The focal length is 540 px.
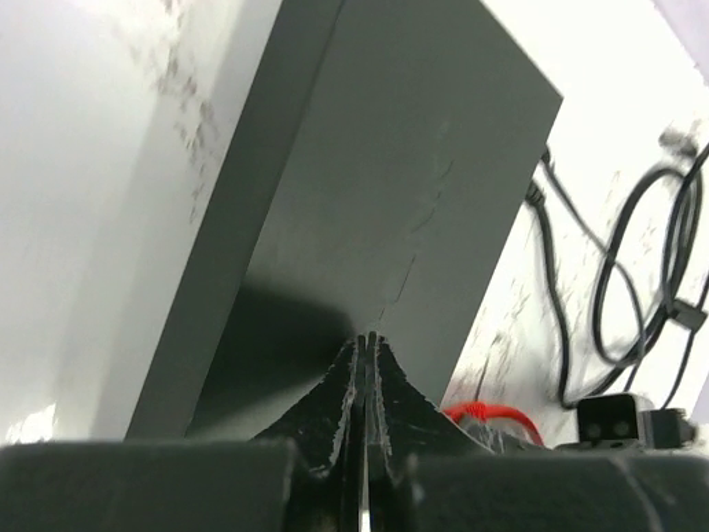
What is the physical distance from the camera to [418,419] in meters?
0.090

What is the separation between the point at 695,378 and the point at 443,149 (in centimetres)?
58.6

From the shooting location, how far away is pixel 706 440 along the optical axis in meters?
0.290

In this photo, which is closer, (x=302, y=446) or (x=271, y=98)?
(x=302, y=446)

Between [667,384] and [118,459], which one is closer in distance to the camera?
[118,459]

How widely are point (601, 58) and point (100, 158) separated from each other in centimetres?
22.0

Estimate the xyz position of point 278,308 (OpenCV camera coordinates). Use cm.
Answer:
(-1.8, 1.0, 12.7)

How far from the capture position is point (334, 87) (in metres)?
0.121

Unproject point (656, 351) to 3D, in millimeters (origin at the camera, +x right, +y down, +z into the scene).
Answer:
(254, 72, 441)

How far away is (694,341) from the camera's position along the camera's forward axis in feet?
1.719

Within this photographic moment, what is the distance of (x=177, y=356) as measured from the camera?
13.0 centimetres

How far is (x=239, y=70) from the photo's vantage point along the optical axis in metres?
0.133

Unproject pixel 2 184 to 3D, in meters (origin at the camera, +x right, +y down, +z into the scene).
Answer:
(-0.069, -0.016, 0.107)

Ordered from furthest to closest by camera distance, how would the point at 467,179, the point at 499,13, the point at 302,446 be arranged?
the point at 499,13, the point at 467,179, the point at 302,446

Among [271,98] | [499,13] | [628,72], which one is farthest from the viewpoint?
[628,72]

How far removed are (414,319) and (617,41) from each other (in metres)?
0.181

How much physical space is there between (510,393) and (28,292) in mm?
234

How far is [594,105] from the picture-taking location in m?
0.251

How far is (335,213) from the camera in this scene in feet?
0.429

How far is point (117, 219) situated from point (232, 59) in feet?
0.153

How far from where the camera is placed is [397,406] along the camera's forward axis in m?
0.096

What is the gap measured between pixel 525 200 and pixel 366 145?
0.417 ft

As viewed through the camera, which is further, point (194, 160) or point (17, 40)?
point (194, 160)
